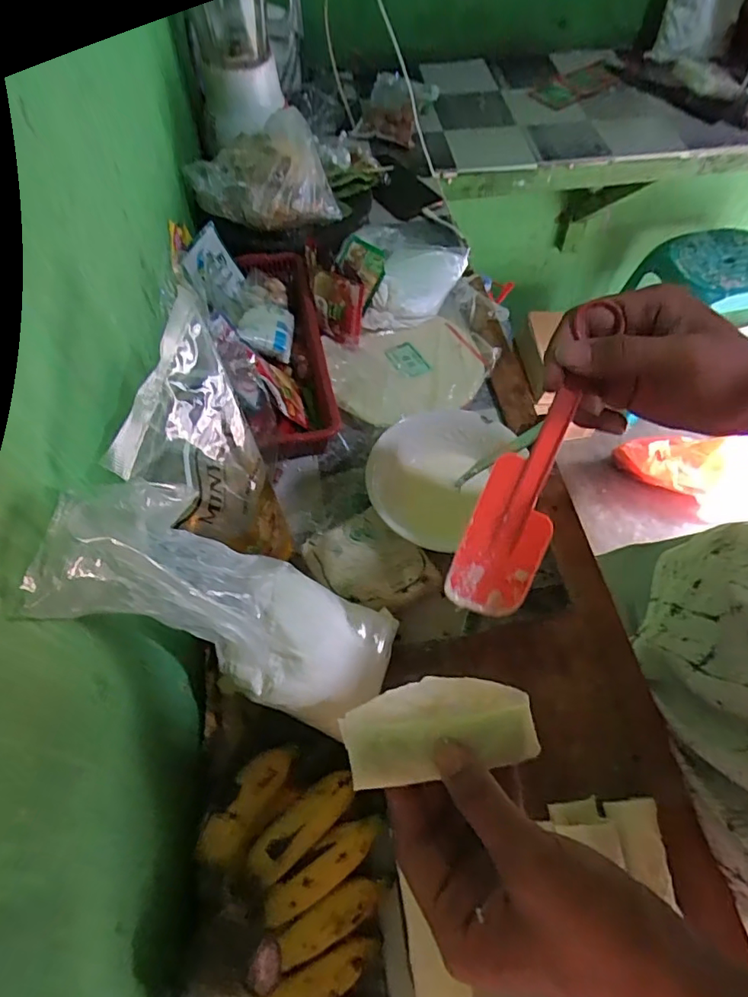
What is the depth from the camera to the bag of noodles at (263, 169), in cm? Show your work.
Opposite edges: (199, 206), (319, 152)
Physical size across the line of sight ≈ 17.6 cm
Size in pixels = √((319 - 199)² + (206 - 152)²) = 132 px
Focal length ≈ 530 px
Depth = focal length · physical size / size in pixels = 530 · 17.6 / 132 = 70.7 cm
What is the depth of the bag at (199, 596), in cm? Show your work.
Opposite edges: (48, 526), (389, 662)
Physical size across the line of sight ≈ 24.1 cm
Size in pixels = √((389 - 48)² + (662 - 526)²) = 367 px
Depth = focal length · physical size / size in pixels = 530 · 24.1 / 367 = 34.8 cm
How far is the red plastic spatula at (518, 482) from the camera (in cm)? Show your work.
Opposite edges: (609, 300), (474, 612)
Physical size across the line of sight ≈ 20.4 cm
Size in pixels = √((609 - 474)² + (612 - 300)²) = 340 px
Depth = focal length · physical size / size in pixels = 530 · 20.4 / 340 = 31.8 cm
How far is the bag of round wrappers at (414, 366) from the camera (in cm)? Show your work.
Opposite edges: (331, 387), (484, 359)
Physical size across the line of sight ≈ 18.4 cm
Size in pixels = √((484 - 331)² + (387 - 359)²) = 156 px
Depth = focal length · physical size / size in pixels = 530 · 18.4 / 156 = 62.5 cm
